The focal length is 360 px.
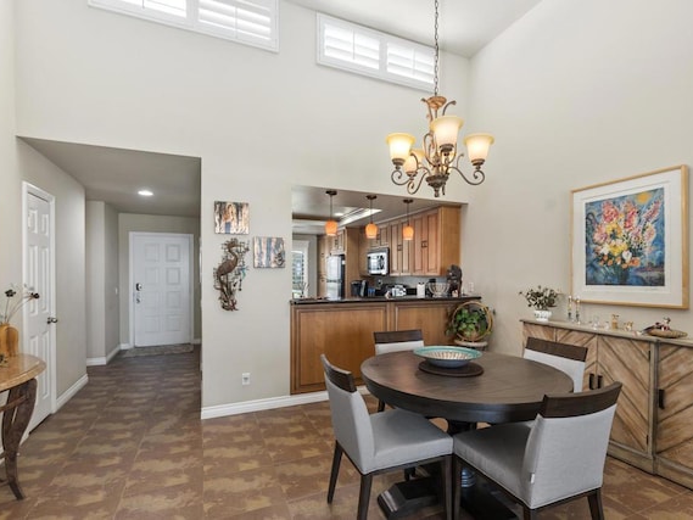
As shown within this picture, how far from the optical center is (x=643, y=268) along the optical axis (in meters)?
2.80

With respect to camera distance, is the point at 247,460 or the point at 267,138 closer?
the point at 247,460

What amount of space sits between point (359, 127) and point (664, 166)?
282cm

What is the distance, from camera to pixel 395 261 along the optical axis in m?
6.11

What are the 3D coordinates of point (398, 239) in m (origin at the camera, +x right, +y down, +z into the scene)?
(0.88, -0.34, 6.03)

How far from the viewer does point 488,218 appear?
4.45 m

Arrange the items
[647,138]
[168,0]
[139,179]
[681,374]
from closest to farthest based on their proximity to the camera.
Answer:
1. [681,374]
2. [647,138]
3. [168,0]
4. [139,179]

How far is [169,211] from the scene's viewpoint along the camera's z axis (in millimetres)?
6296

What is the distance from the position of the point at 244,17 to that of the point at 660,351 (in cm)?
454

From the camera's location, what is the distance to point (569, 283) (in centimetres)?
343

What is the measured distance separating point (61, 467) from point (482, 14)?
18.4 ft

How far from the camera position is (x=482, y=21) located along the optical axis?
4.07 m

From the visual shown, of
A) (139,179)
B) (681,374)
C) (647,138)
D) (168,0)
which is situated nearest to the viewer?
(681,374)

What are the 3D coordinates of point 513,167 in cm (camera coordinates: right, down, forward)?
(191, -106, 411)

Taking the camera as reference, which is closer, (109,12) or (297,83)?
(109,12)

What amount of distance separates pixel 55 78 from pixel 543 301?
186 inches

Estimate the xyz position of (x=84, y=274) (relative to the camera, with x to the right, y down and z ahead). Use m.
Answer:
(-3.25, 0.18, 4.66)

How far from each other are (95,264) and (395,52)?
199 inches

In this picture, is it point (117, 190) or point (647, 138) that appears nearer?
point (647, 138)

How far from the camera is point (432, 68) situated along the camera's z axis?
4.53 m

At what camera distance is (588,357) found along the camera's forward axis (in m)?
2.86

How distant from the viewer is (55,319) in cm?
368

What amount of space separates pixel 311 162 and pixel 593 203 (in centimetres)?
275
